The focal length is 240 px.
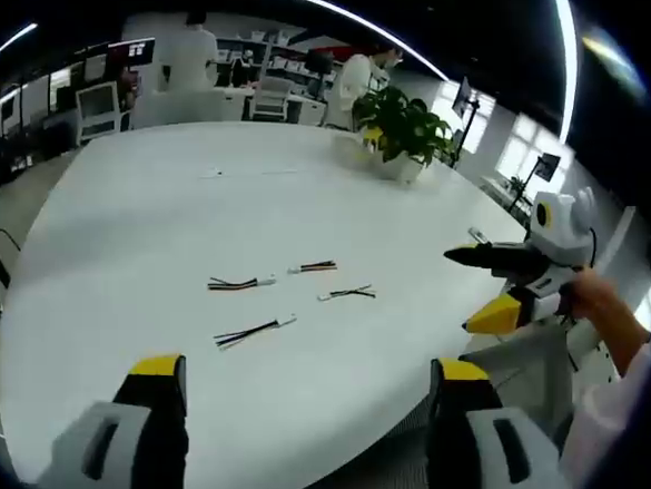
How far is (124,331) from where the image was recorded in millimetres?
181

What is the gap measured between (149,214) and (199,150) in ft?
1.136

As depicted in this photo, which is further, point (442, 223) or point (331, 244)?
point (442, 223)

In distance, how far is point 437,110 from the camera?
4.359 m

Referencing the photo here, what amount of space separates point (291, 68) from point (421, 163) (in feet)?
15.184

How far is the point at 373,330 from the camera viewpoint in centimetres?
29.8

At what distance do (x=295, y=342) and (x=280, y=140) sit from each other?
0.782m

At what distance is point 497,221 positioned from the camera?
98.1 centimetres

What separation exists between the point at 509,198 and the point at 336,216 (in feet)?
10.111

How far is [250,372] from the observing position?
8.26 inches

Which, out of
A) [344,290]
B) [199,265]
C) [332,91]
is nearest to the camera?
[199,265]

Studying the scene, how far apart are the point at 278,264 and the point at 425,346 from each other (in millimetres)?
251

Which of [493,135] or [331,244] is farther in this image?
[493,135]

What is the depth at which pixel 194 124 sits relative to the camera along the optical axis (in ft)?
2.654

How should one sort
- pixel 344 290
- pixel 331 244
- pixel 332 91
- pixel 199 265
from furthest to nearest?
pixel 332 91 → pixel 331 244 → pixel 344 290 → pixel 199 265

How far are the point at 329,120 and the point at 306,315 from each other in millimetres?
1519

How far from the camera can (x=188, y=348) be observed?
0.670ft

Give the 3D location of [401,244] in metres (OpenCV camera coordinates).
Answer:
(0.162, 0.000, 0.486)

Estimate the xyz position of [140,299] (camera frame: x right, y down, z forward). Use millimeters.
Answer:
(-230, 67, 220)

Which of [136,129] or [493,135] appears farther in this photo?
[493,135]

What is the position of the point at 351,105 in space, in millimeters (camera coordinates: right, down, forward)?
(179, -919, 1352)

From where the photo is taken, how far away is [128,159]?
18.07 inches

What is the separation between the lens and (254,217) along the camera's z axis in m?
0.411
